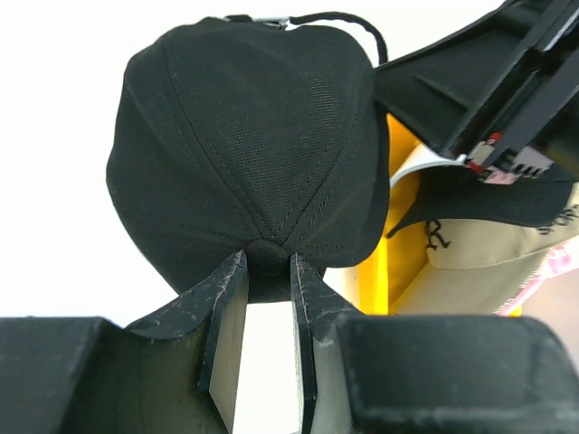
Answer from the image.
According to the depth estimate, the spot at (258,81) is 6.1 inches from the camera.
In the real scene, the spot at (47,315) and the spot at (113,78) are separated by 9.1 inches, point to point.
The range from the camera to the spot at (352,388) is 1.3 inches.
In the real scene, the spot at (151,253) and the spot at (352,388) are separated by 5.5 inches, point to point.
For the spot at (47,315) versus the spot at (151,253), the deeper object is the spot at (47,315).
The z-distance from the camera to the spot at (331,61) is 6.5 inches.
